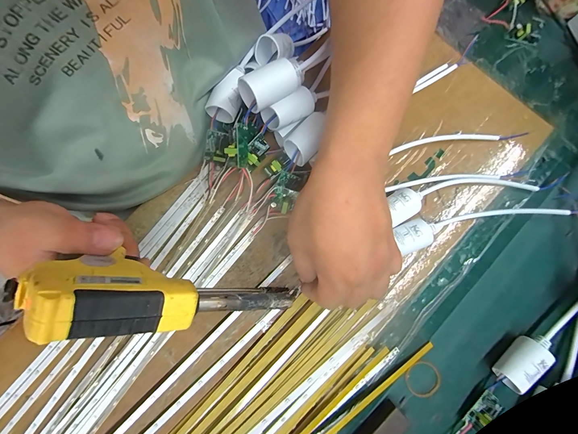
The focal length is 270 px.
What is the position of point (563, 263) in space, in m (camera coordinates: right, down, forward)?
(0.282, 0.047, 0.277)

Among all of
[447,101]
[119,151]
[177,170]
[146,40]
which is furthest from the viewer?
[447,101]

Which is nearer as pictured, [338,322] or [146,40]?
[146,40]

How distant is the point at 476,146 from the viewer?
0.288 metres

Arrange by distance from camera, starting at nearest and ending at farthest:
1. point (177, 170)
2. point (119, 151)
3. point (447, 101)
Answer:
point (119, 151)
point (177, 170)
point (447, 101)

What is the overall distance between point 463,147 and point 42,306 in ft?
1.197

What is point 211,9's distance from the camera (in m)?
0.192

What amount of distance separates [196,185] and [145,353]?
165 millimetres

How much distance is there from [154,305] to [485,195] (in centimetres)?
31.7

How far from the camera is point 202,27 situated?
0.660ft

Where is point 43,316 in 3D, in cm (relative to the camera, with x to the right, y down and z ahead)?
(-12.0, 4.9, 13.2)

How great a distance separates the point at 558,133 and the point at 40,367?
22.63 inches

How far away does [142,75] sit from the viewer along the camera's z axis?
0.716 feet

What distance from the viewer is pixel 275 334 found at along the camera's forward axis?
0.842 ft

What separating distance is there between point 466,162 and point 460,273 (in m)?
0.117

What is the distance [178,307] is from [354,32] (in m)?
0.219

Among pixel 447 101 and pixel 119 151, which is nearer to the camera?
pixel 119 151

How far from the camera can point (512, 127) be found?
0.933ft

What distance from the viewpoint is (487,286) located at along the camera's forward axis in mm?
268

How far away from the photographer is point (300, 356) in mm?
239

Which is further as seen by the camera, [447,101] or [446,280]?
[447,101]

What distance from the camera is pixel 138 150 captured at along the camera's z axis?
0.245 meters

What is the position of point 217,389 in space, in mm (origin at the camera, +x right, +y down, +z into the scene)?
(-65, 157, 246)
